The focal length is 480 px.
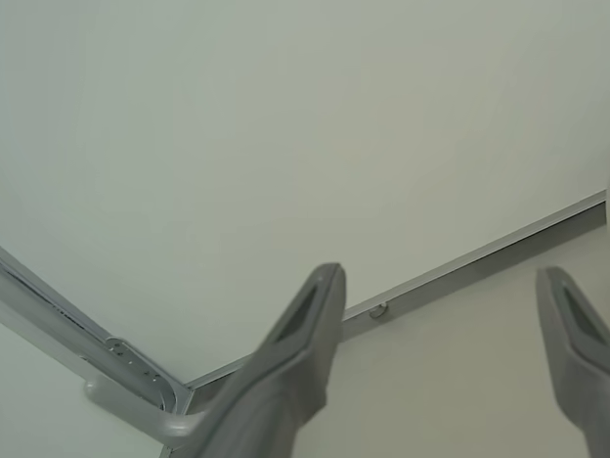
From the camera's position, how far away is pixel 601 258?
660mm

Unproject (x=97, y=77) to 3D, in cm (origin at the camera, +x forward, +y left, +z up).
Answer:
(68.1, 25.6, 19.1)

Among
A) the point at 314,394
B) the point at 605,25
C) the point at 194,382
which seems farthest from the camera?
the point at 194,382

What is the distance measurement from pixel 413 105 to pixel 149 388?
0.712 metres

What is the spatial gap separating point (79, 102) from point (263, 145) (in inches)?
9.28

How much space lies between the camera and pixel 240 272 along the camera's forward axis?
0.827m

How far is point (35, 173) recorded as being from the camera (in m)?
0.768

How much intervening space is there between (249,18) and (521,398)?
0.594 meters

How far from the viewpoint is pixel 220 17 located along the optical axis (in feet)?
2.028

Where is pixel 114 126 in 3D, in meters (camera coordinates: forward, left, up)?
(0.714, 0.247, 0.136)

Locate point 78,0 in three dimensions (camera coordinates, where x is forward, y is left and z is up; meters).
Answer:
(0.630, 0.259, 0.267)

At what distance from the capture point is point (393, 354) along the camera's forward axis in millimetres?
805

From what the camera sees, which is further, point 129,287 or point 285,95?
point 129,287

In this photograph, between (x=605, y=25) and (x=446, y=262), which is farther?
(x=446, y=262)

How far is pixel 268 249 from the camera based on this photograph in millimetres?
794

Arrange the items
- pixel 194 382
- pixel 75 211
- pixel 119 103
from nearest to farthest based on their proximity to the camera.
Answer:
pixel 119 103 < pixel 75 211 < pixel 194 382

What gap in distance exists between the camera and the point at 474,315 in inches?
29.50

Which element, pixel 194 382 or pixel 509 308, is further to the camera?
pixel 194 382

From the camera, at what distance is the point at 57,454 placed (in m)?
0.726

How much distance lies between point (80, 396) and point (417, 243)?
0.556 meters

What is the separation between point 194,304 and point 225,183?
0.811ft

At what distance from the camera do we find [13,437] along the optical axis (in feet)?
2.280

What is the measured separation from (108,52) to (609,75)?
2.117 feet
